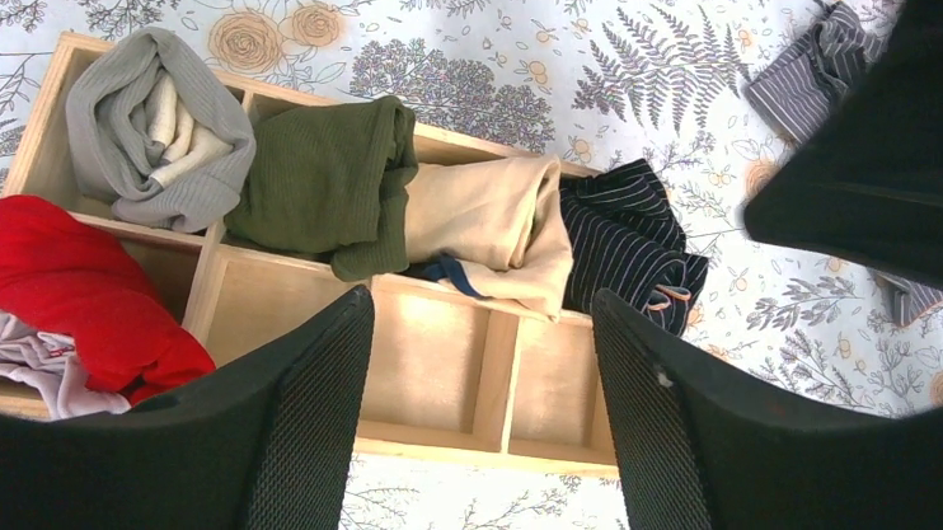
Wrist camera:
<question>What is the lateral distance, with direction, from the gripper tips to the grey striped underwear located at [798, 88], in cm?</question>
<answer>24.3cm to the right</answer>
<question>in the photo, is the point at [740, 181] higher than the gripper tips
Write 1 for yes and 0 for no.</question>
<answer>1</answer>
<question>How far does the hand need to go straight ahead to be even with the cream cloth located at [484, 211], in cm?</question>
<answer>9.4cm</answer>
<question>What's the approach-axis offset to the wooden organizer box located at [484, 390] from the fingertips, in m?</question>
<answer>0.045m</answer>
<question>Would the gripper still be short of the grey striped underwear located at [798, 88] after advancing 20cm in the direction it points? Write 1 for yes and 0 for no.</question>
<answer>1</answer>
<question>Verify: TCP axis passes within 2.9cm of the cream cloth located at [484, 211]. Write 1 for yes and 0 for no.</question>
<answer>0</answer>
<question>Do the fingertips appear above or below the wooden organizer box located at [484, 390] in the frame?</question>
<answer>above</answer>
